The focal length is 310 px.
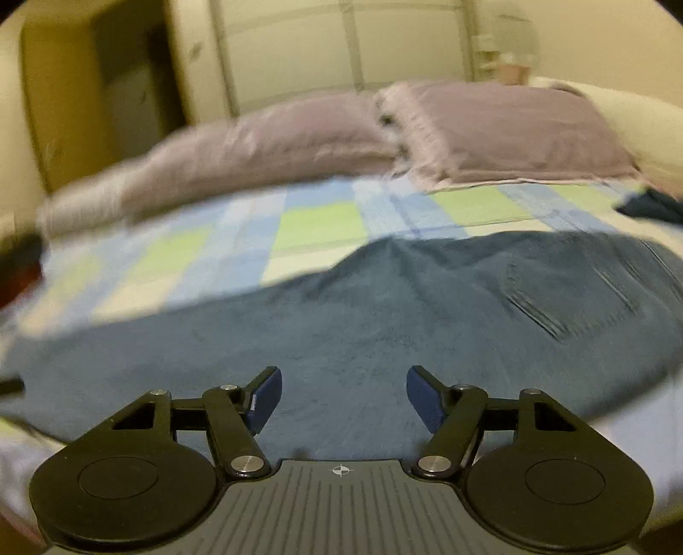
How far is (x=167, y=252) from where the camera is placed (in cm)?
52.5

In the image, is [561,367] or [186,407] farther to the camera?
[561,367]

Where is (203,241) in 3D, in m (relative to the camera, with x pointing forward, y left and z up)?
(0.535, 0.237, 0.100)

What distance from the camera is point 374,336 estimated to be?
0.241m

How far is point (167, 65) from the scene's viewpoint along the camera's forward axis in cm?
180.5

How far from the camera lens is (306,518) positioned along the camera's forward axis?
1.69 inches

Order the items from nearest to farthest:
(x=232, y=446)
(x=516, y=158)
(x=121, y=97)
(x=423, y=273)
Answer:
(x=232, y=446)
(x=423, y=273)
(x=516, y=158)
(x=121, y=97)

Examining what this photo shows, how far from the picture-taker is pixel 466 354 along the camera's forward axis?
0.678ft

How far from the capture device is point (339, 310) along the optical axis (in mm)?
276

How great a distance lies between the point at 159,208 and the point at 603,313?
3.045ft

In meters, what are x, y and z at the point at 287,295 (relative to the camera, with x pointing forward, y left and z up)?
(0.316, 0.046, 0.002)

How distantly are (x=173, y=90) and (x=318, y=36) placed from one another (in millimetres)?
1336

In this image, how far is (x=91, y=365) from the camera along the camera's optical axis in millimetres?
269

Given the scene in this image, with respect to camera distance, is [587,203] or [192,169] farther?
[192,169]

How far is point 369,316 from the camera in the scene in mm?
262

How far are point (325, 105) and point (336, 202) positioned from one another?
0.360 metres

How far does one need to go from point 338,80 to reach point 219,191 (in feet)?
4.939

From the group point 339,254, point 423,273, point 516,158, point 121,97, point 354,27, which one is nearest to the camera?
point 423,273

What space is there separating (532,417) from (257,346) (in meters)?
0.222

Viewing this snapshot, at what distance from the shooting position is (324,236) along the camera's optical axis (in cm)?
45.8

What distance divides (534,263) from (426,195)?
1.094ft

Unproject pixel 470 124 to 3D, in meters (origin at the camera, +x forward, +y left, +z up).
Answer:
(0.599, -0.312, 0.395)

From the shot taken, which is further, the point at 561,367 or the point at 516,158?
the point at 516,158
